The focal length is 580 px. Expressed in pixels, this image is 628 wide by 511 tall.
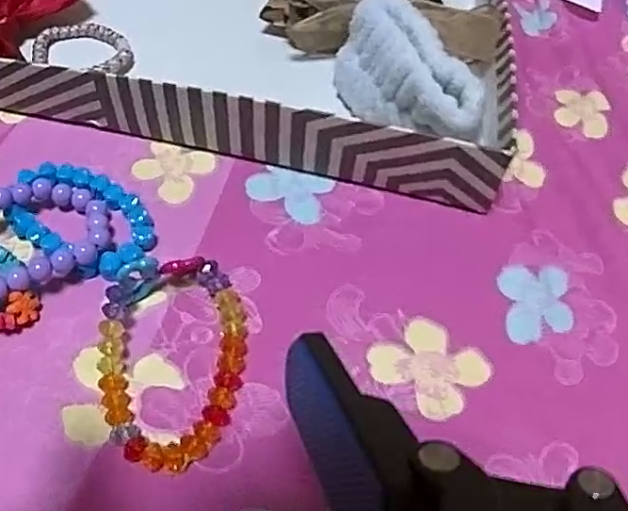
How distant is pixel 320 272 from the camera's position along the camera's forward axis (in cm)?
22.6

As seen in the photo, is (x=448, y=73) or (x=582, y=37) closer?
(x=448, y=73)

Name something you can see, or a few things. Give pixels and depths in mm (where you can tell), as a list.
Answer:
- matt printed cloth bedspread (625,301)
- smooth cardboard-like striped tray (249,117): 231 mm
- rainbow bracelet (173,367)

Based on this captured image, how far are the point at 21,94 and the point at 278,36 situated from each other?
147mm

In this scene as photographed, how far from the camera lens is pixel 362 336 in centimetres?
21.3

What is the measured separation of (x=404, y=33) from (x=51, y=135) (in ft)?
0.580

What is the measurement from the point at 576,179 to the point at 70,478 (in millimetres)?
255

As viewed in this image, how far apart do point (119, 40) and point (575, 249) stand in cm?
25.9

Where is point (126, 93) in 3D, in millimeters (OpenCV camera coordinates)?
(-80, -70, 234)

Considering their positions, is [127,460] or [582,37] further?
[582,37]

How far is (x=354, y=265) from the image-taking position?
0.230m

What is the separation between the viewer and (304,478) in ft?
0.594

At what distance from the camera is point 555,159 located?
0.273 meters

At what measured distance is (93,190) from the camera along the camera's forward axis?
23.2 centimetres

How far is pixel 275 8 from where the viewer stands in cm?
29.6

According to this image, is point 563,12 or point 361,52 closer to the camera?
point 361,52

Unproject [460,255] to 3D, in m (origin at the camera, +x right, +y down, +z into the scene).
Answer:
(0.062, 0.001, 0.238)

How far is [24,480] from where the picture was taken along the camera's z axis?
166mm
